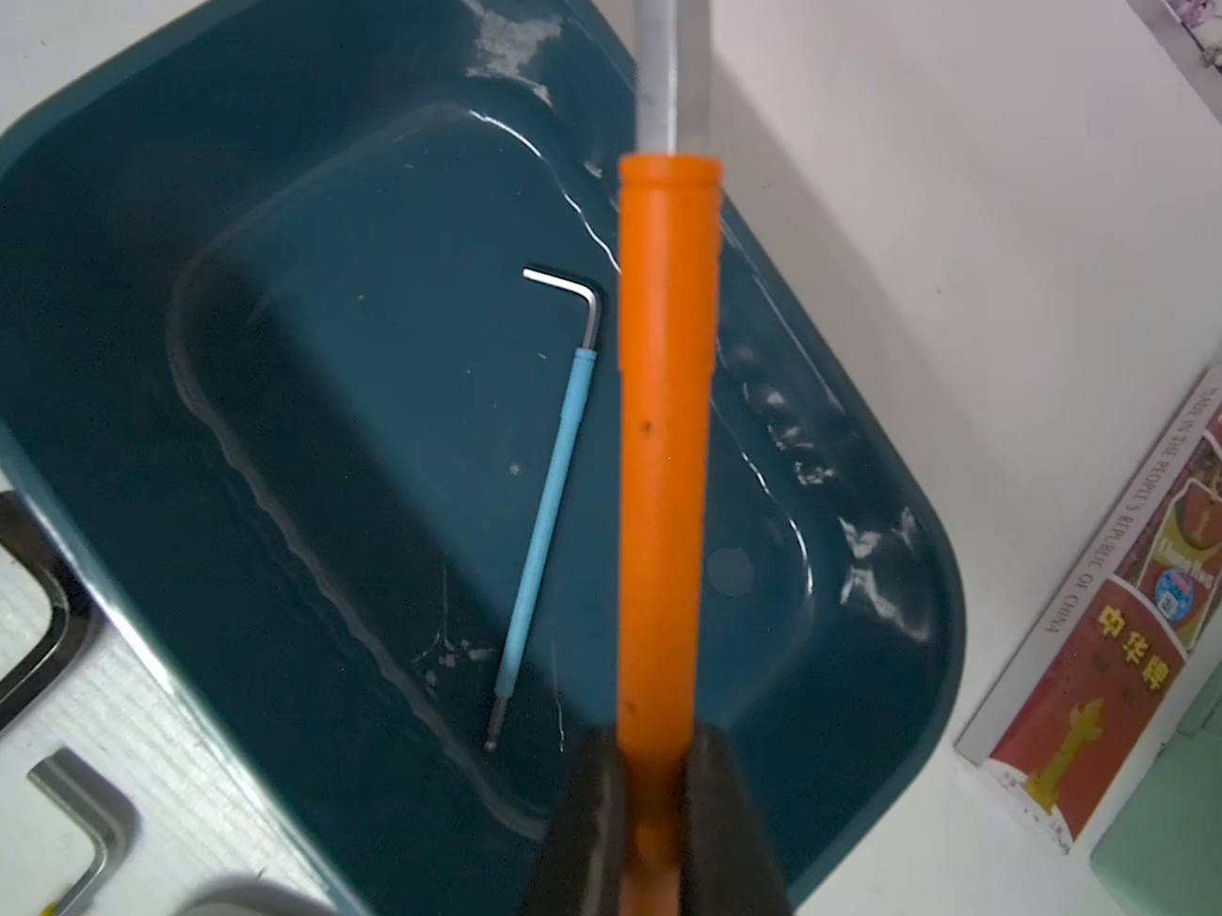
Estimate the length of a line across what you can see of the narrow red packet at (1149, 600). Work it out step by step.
Actual span ≈ 5.4 cm
Opposite edges: (1081, 556), (1200, 633)
Span in pixels = √((1200 − 1081)² + (633 − 556)²) = 142 px
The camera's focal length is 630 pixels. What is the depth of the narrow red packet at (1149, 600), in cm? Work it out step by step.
Distance from the camera = focal length × actual span / span in pixels = 630 × 5.4 / 142 = 24.0 cm
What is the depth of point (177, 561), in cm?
15.3
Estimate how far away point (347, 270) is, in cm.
20.8
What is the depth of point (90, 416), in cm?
15.2
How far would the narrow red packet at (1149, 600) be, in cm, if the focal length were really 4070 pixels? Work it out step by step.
Distance from the camera = focal length × actual span / span in pixels = 4070 × 5.4 / 142 = 154.8 cm
